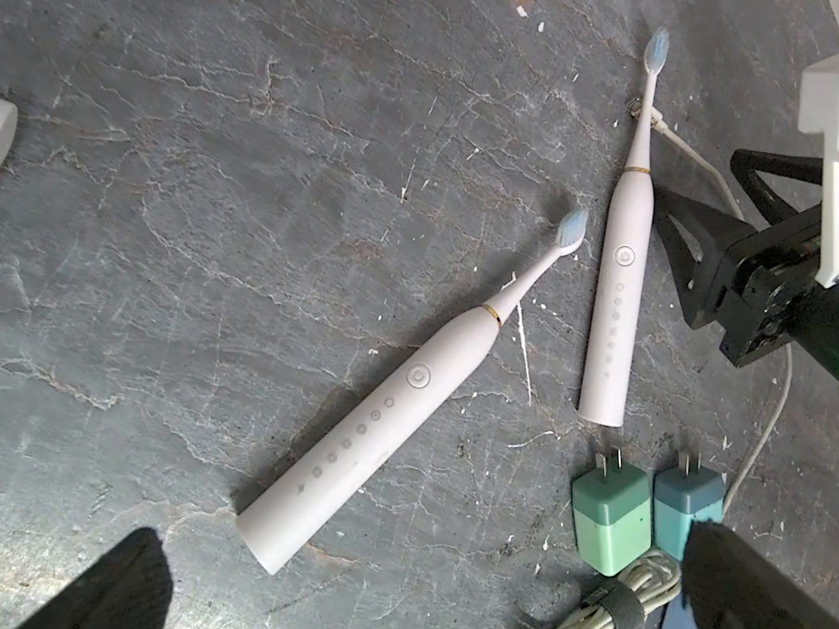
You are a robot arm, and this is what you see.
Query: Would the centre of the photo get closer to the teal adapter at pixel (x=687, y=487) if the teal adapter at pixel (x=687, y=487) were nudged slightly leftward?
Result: Yes.
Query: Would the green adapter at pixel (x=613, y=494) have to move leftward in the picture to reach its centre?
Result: Yes.
